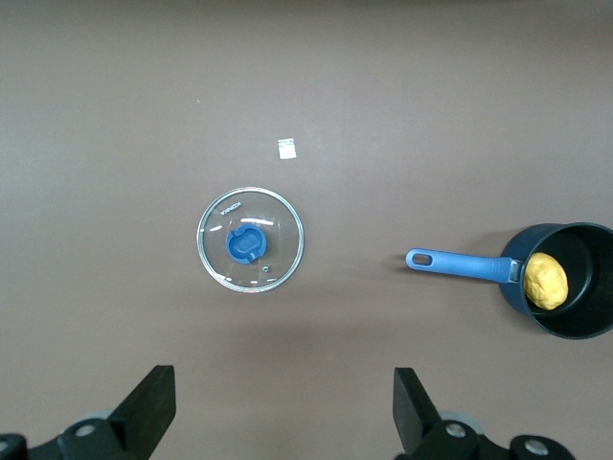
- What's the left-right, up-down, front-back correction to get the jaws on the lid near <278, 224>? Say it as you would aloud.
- forty-one millimetres left, thirty-nine millimetres up and four hundred forty-two millimetres forward
